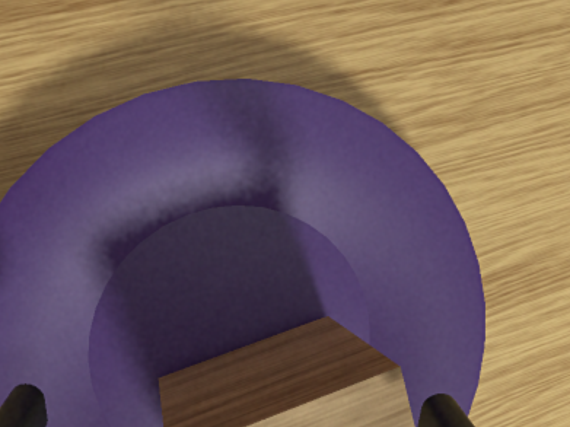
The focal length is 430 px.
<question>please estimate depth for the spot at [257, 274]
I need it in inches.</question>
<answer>7 in.</answer>
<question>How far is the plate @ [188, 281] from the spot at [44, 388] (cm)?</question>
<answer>7 cm.</answer>
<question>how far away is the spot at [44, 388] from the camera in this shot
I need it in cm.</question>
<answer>14 cm.</answer>
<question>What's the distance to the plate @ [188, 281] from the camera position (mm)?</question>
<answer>165 mm.</answer>
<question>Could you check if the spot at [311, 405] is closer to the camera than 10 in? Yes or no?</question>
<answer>Yes.</answer>
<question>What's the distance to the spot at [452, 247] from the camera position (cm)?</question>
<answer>19 cm.</answer>
